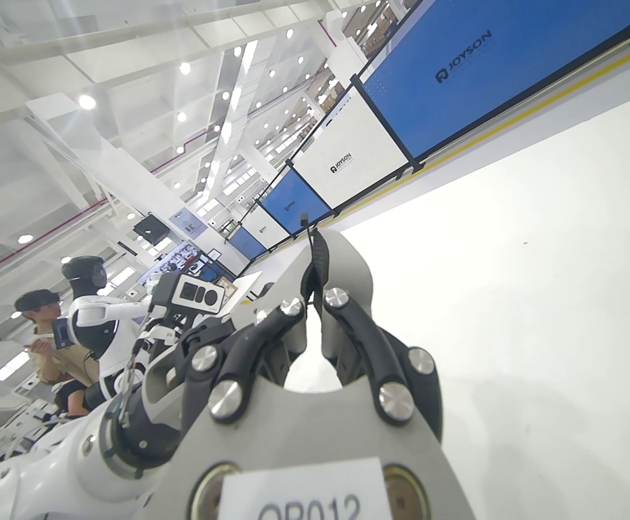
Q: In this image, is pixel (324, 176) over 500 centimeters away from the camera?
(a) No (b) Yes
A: (a) No
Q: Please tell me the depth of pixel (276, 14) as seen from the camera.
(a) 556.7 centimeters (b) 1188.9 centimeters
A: (a) 556.7 centimeters
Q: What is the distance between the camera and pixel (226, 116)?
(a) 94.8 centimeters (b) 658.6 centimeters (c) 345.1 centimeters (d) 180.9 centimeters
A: (b) 658.6 centimeters
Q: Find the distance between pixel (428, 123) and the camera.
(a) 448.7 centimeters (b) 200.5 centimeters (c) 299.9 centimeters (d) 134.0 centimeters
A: (b) 200.5 centimeters
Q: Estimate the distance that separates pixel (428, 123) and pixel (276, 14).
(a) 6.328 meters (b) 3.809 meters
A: (a) 6.328 meters
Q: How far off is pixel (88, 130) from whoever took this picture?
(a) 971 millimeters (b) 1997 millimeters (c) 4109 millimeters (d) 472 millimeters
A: (c) 4109 millimeters
